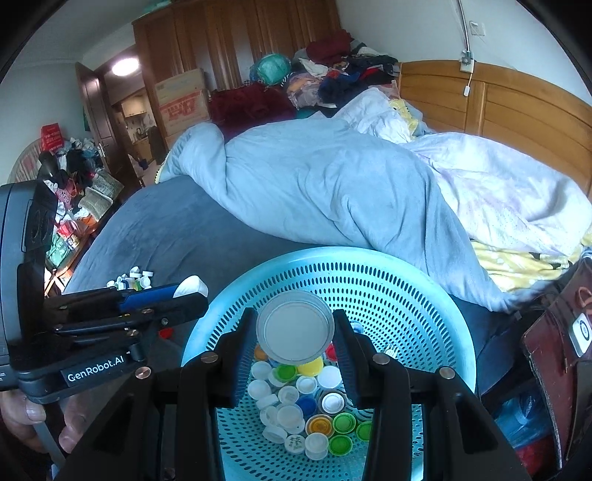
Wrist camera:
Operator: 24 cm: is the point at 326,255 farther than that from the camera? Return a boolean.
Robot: true
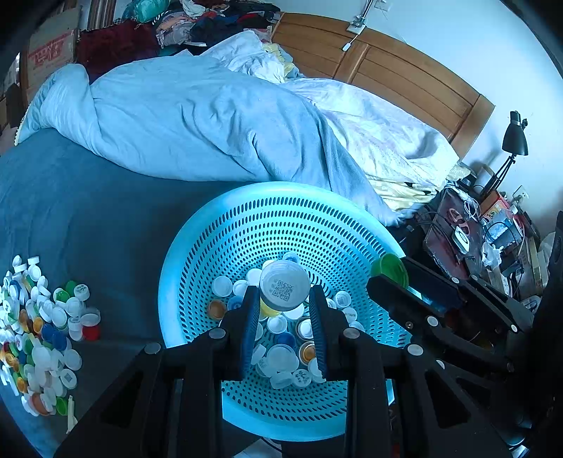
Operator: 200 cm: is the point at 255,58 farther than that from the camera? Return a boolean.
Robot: false
